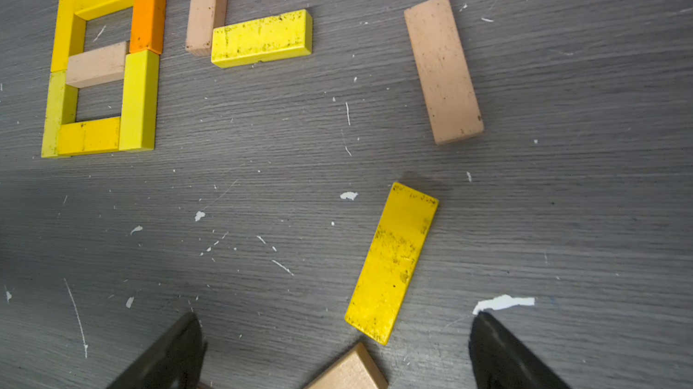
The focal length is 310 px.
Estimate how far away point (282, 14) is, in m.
0.248
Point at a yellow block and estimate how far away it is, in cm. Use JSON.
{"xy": [391, 262], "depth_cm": 19.7}
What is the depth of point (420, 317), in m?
0.200
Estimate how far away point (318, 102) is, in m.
0.245
